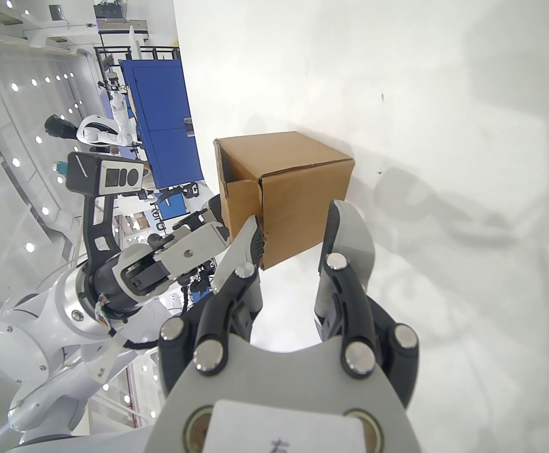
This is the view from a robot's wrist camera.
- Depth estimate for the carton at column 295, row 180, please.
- roughly 0.12 m
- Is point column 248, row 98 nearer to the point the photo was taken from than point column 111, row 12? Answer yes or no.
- yes
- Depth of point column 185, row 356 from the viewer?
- roughly 0.06 m
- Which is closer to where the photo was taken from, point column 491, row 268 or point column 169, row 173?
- point column 491, row 268
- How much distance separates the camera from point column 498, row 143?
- roughly 0.09 m
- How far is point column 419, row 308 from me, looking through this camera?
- roughly 0.15 m
